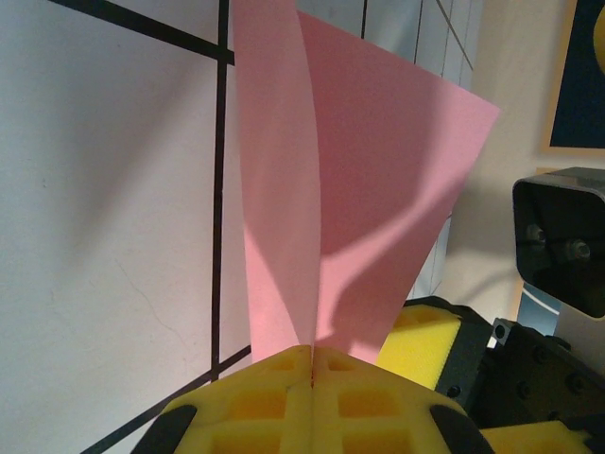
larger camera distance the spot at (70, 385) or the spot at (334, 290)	the spot at (334, 290)
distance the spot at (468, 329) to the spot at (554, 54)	542 mm
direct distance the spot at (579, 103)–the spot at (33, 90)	637 mm
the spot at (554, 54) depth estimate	515 mm
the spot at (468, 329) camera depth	152 mm
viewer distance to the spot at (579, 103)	510 mm
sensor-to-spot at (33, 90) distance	67 mm
